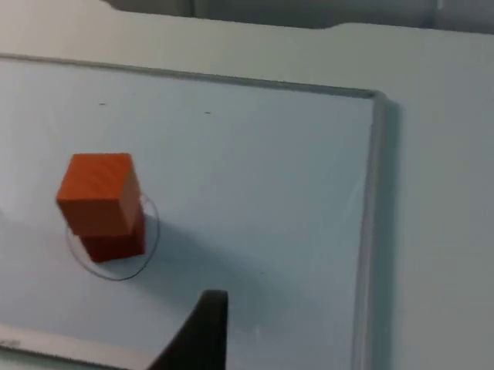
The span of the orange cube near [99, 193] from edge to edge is 7 centimeters.
